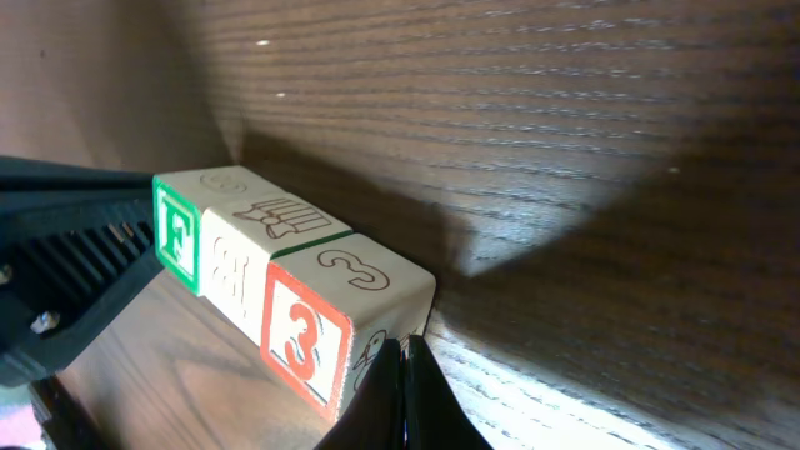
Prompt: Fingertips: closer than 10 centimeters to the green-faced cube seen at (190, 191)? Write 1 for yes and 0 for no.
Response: 1

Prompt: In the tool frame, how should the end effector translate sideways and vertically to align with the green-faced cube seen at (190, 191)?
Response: 6.2 centimeters to the left and 2.9 centimeters up

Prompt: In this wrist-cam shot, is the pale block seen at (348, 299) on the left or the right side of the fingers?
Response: left

